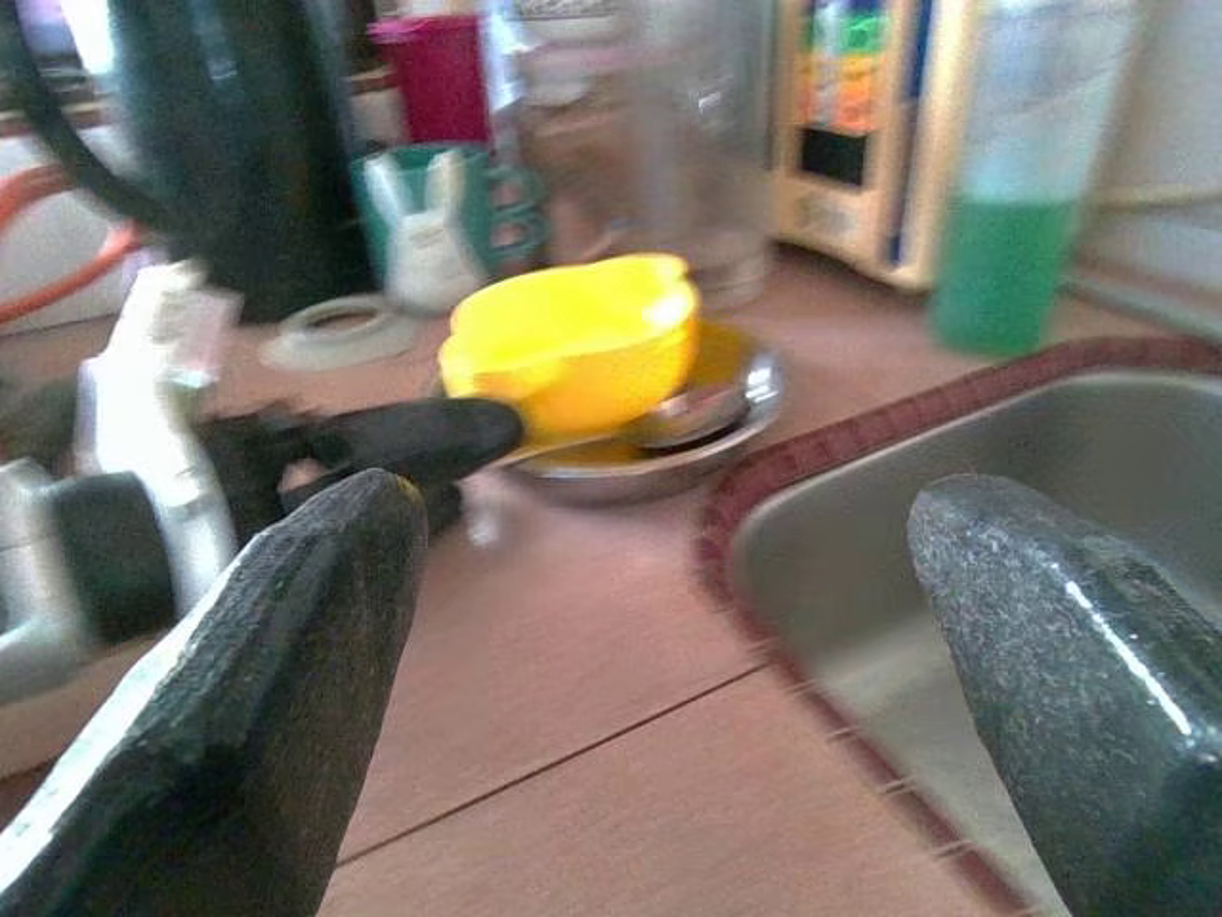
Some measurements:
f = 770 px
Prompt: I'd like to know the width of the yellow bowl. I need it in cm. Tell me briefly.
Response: Looks like 10.9 centimetres.

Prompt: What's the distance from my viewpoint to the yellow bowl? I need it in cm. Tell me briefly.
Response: Depth: 31.1 centimetres.

